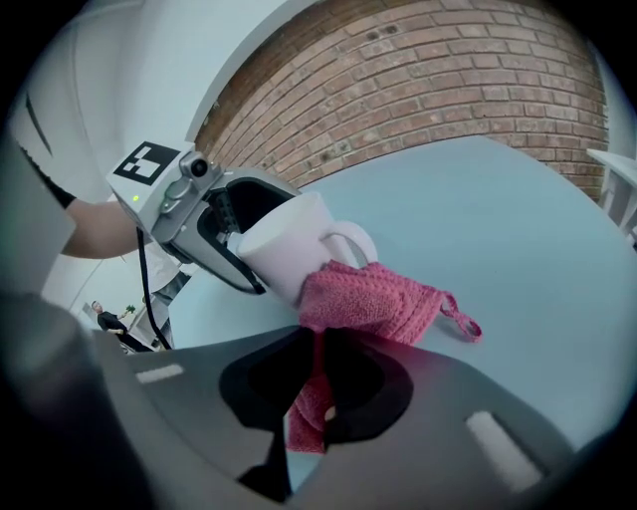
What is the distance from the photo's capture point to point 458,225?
132 millimetres

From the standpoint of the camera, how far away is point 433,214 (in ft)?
0.539

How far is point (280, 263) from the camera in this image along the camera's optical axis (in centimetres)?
9.0

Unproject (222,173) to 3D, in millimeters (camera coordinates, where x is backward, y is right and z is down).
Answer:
(-136, -108, -87)

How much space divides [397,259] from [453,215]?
0.097 metres

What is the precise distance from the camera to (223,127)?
594mm

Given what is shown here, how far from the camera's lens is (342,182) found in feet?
1.482

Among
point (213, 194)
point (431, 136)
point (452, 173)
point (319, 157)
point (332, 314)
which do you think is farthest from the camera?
point (319, 157)

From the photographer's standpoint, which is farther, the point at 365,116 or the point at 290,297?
the point at 365,116

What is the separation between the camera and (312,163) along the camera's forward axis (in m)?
0.630

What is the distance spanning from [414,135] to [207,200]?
2.100 feet

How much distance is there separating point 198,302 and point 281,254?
0.381m

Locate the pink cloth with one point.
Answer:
(374,298)

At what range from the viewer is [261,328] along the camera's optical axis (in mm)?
157

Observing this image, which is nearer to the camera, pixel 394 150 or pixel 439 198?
pixel 439 198

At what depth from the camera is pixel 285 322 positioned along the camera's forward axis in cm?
15.1

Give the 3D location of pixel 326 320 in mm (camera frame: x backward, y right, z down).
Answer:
(-98, 3, 46)

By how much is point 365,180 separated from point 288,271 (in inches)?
14.42
